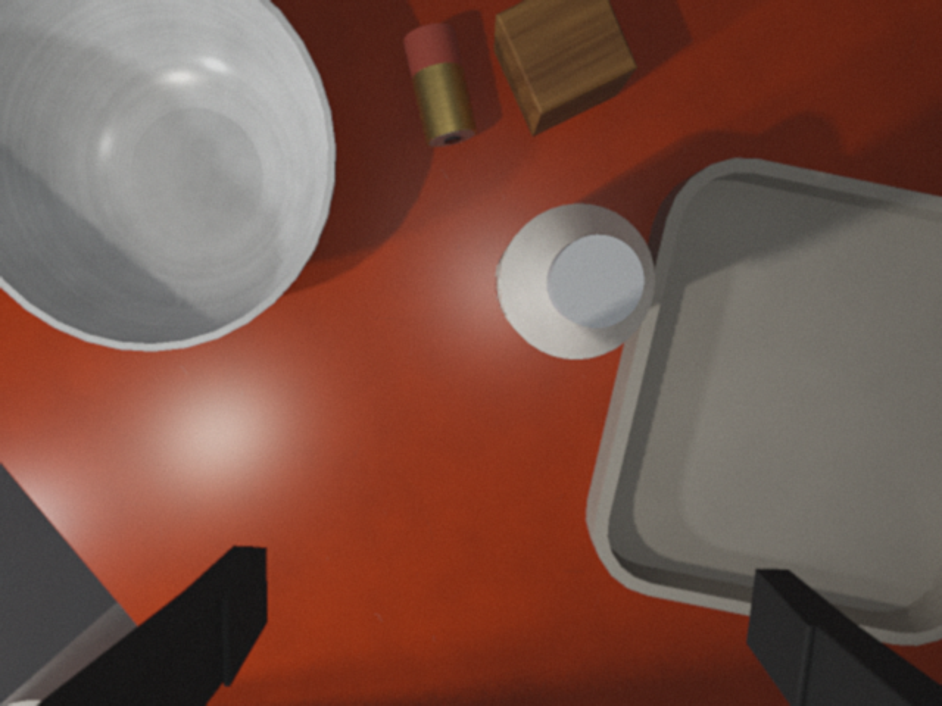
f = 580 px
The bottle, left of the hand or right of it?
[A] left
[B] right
B
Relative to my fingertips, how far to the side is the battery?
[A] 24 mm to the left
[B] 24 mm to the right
A
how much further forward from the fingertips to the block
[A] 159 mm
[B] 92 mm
A
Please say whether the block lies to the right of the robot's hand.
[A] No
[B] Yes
B
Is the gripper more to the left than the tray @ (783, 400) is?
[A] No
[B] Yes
B
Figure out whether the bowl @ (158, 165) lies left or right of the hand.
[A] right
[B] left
B
